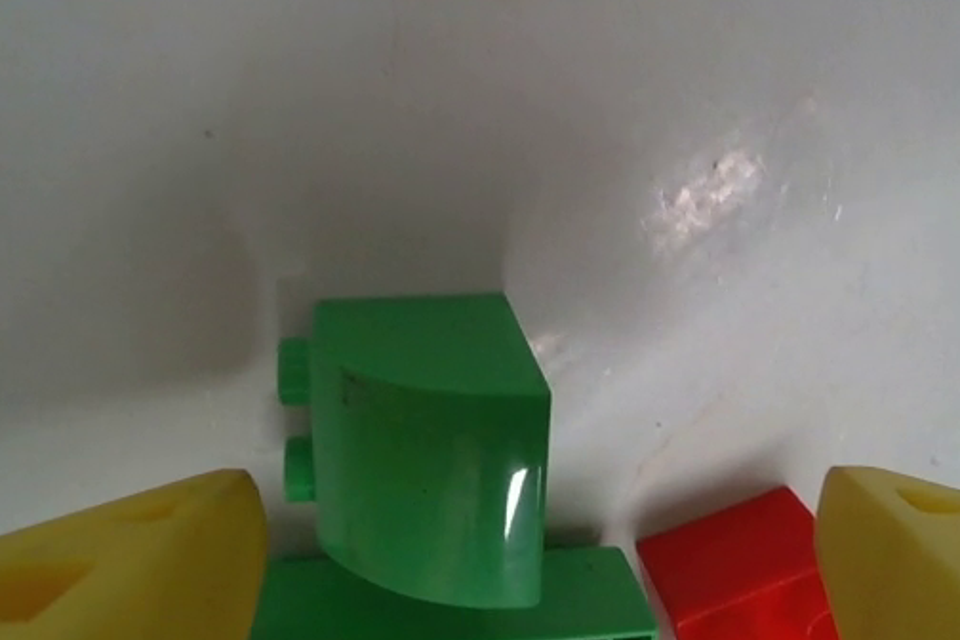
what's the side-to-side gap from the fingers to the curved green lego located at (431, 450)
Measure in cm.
Roughly 1.3cm left.

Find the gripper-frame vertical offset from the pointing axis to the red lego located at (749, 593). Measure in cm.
Move 3.4cm down.

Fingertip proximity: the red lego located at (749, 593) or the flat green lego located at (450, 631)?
the flat green lego

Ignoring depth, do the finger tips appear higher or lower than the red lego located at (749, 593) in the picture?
The finger tips are higher in the picture.

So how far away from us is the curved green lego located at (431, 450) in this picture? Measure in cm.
Maybe 9.0cm.

